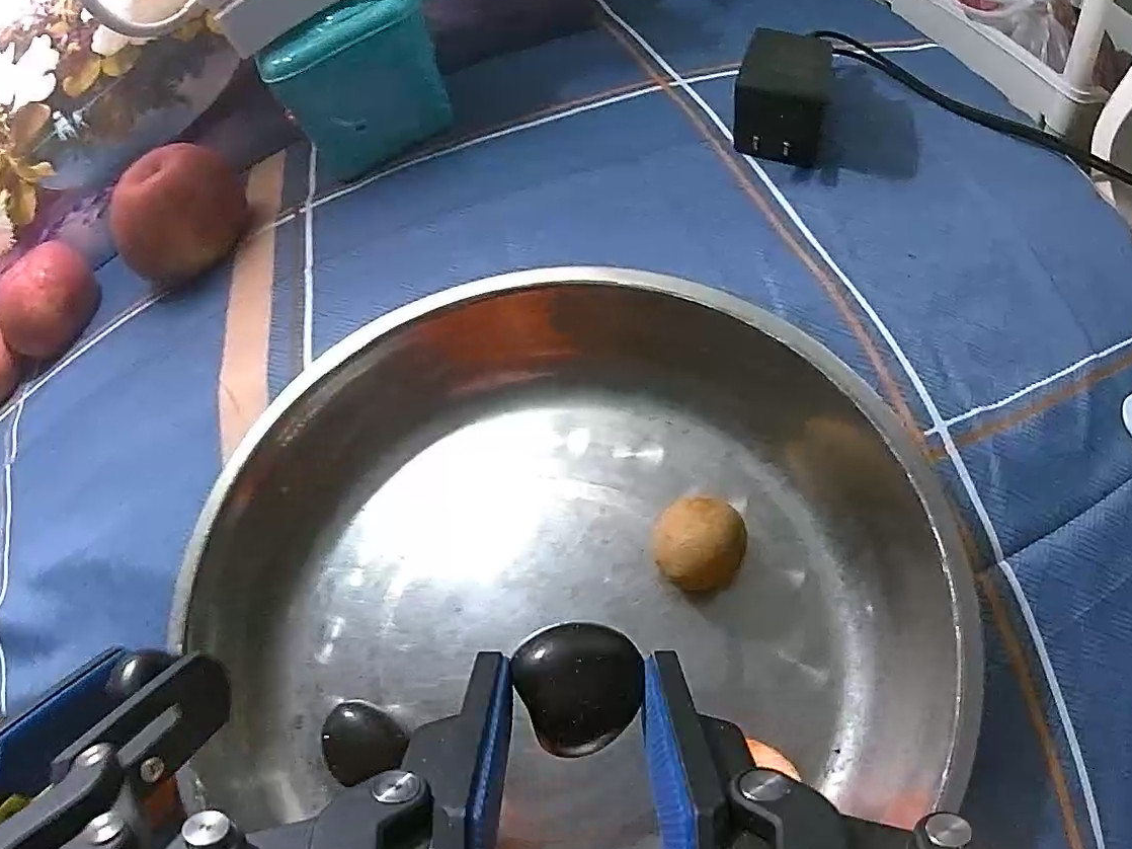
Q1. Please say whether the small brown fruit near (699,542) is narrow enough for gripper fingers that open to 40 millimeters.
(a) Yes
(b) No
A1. (a) Yes

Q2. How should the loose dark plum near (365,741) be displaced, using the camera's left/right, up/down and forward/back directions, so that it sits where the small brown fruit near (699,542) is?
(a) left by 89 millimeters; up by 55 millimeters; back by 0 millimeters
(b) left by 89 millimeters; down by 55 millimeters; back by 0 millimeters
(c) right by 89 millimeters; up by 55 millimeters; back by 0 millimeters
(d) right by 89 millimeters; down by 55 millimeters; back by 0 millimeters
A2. (c) right by 89 millimeters; up by 55 millimeters; back by 0 millimeters

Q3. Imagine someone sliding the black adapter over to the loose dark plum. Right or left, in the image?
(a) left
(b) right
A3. (a) left

